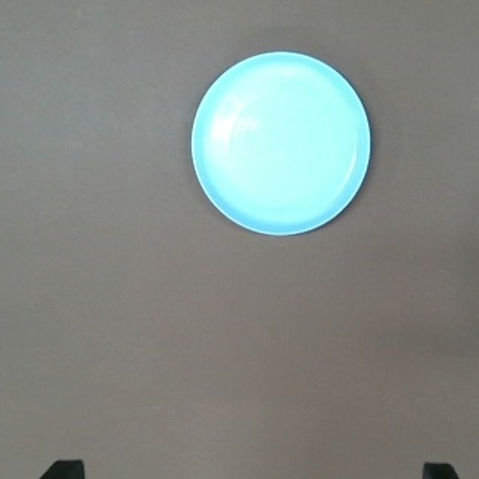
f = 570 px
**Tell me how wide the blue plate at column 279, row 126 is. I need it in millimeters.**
184 millimeters.

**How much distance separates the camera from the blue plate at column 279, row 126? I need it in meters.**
0.597 meters.

